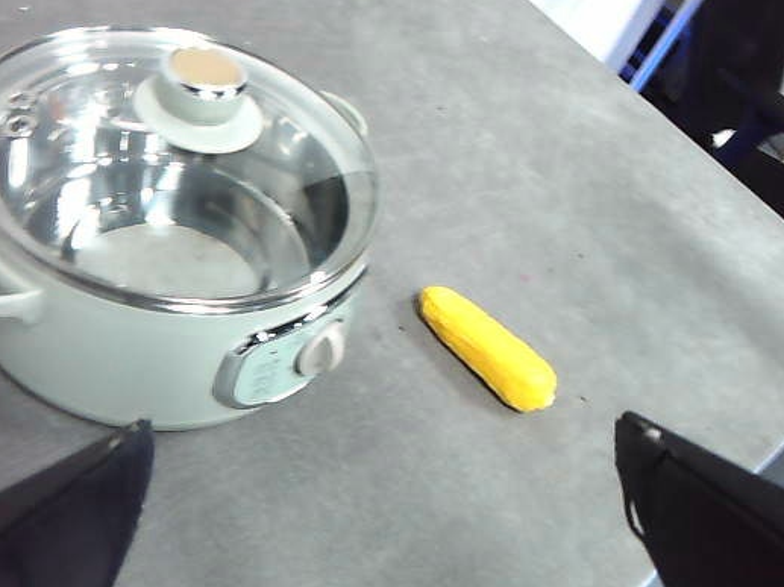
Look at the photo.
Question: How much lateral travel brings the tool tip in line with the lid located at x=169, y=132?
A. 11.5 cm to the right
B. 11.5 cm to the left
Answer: B

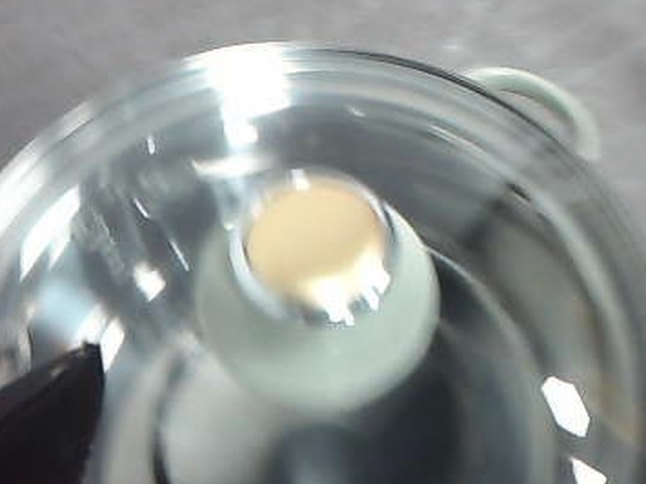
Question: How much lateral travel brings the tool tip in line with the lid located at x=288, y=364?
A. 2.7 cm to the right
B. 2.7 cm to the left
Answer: B

